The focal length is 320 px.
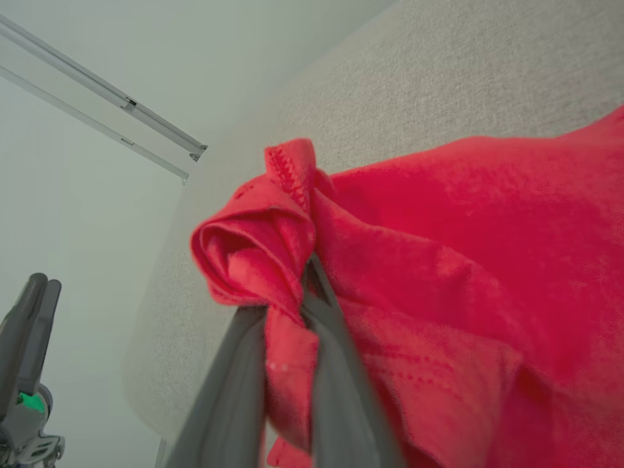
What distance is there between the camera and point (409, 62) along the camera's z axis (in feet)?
0.917

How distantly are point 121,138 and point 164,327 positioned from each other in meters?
0.794

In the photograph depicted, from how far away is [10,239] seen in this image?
0.671 meters

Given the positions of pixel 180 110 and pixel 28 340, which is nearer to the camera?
pixel 28 340

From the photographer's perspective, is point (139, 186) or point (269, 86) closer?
point (269, 86)

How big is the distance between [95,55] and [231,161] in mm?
689

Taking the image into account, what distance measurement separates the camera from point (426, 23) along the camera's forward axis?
0.954 feet

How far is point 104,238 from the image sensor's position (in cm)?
81.1

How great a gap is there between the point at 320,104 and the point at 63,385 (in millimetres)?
834

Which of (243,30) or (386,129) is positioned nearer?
(386,129)

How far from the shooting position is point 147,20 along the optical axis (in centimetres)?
70.0

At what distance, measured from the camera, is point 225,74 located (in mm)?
814

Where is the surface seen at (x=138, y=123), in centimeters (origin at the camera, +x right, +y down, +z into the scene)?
(-56.7, -36.2, 99.1)

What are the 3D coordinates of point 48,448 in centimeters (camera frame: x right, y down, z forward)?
(-17.8, 14.7, 19.4)

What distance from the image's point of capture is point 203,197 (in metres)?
0.487

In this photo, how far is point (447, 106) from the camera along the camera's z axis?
228mm

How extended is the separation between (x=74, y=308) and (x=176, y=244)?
46.9 cm
